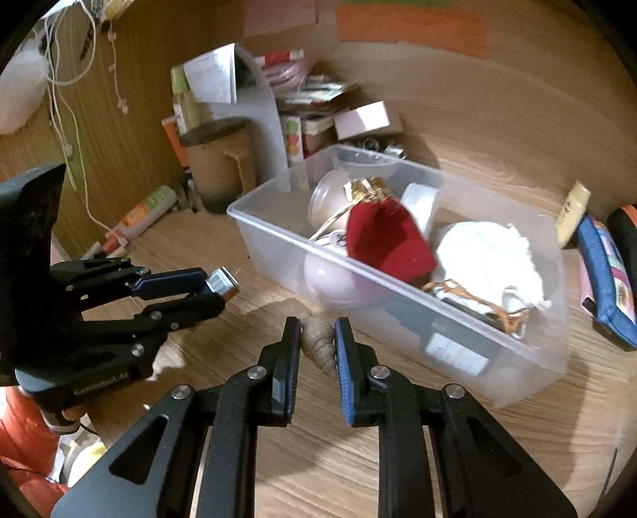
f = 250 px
1. I want the one farther from the camera, the point at (257, 122) or the point at (152, 200).
The point at (152, 200)
2. Point to the spiral shell, then give the depth in millimeters.
(319, 344), 112 millimeters
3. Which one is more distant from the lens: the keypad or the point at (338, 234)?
I can't see the keypad here.
